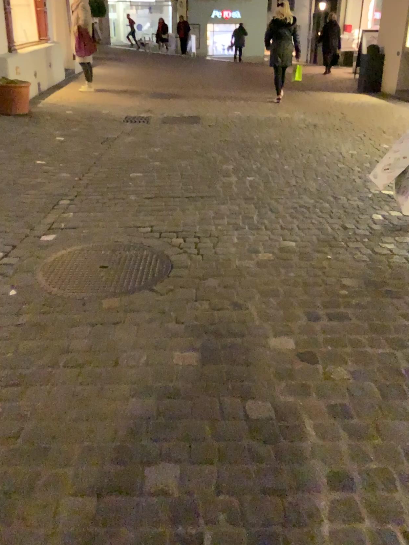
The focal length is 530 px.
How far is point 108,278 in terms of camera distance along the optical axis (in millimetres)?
2752

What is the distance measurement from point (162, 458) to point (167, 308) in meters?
0.93

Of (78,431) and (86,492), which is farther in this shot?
(78,431)

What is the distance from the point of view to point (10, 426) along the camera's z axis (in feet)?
5.79

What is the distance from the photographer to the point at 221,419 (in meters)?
1.81

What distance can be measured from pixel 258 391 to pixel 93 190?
2681 millimetres

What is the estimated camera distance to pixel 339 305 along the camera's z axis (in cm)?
250

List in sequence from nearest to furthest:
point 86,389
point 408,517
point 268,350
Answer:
point 408,517, point 86,389, point 268,350

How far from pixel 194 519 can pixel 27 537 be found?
0.44m

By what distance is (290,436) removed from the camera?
5.72ft

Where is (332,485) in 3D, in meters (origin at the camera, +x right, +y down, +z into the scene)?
(0.37, 0.62, 1.56)

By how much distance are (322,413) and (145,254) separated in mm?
1533

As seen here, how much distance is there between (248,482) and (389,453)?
0.46 m

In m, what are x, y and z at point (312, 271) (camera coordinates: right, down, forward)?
(0.58, -0.01, 2.82)

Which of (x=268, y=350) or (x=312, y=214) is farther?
(x=312, y=214)

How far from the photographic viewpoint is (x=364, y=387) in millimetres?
1973

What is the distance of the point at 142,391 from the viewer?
1.94 metres

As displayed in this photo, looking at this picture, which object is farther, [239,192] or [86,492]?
[239,192]

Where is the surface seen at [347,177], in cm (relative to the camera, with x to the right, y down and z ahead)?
(126, -84, 463)

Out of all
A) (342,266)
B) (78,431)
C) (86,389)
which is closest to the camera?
(78,431)

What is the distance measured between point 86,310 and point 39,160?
285 centimetres

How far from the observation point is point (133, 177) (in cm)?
446

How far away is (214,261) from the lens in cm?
294
